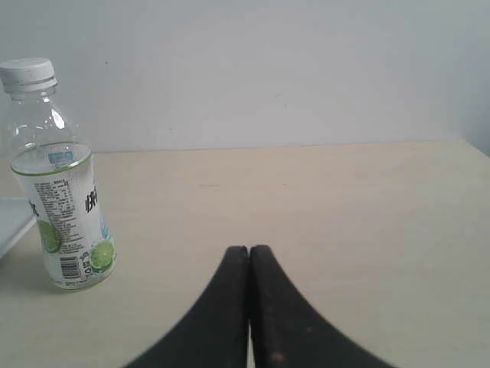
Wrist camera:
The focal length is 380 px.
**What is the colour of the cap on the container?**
The cap is white.

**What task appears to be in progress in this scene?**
The gripper appears to be positioned over a table, possibly in preparation for handling a bottle.

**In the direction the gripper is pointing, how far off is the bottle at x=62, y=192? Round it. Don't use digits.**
twenty centimetres

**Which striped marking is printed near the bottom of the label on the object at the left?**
A black-and-white barcode.

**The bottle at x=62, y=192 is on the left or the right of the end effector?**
left

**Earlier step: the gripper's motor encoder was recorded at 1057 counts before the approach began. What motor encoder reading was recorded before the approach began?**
1057 counts.

